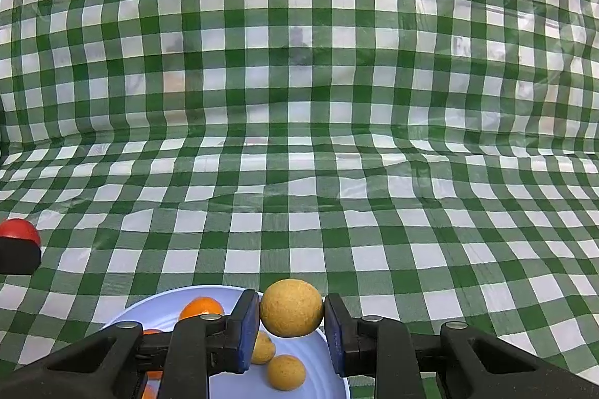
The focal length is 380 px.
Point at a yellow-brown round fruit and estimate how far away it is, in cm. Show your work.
Pixel: (291, 310)
Edges: (291, 279), (291, 337)
Size in the image = 337 − 279 = 58 px
True size ≈ 2.2 cm
Depth = focal length × true size ÷ size in the image = 380 × 2.2 ÷ 58 = 14.4 cm
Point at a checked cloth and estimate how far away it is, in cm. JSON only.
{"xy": [399, 94], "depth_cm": 55.0}
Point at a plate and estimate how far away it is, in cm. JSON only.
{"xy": [325, 388], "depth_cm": 25.5}
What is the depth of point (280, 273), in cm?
35.8
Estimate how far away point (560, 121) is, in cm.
54.6
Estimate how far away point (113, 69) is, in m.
0.512
